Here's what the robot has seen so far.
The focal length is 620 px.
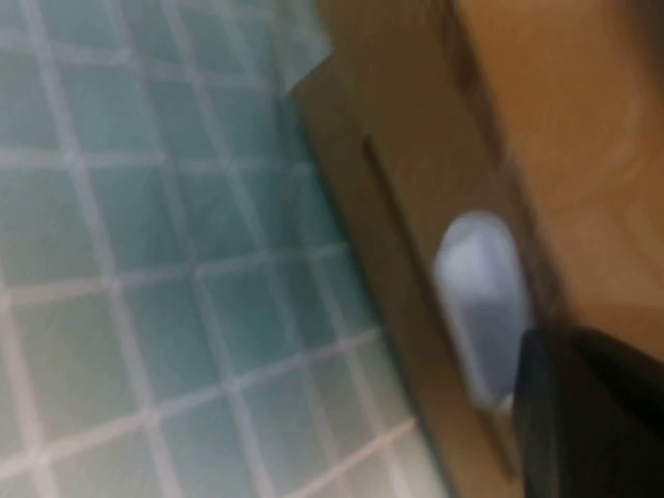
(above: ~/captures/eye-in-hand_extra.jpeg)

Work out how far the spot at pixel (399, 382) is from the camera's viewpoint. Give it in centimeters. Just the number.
35.4

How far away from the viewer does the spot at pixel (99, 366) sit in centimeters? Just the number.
22.4

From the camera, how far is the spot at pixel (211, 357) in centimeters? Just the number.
26.3

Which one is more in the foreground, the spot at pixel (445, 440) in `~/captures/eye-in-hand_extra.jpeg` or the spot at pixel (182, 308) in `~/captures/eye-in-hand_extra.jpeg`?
spot at pixel (182, 308) in `~/captures/eye-in-hand_extra.jpeg`

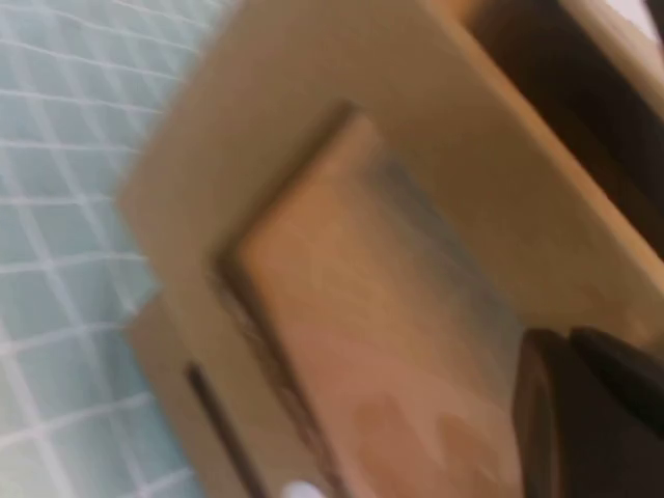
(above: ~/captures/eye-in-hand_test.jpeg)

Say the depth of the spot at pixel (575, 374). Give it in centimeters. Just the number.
9.4

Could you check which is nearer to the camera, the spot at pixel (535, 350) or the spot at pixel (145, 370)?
spot at pixel (535, 350)

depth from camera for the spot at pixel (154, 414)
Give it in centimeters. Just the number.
35.9

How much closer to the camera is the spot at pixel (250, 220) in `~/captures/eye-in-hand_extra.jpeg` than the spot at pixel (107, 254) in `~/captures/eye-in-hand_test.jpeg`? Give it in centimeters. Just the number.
9.3

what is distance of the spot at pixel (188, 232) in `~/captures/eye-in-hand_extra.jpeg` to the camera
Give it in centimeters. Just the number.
28.4

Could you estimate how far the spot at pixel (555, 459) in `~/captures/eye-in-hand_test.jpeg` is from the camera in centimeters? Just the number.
7.0

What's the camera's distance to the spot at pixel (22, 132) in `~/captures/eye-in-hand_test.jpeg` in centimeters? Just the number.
41.4

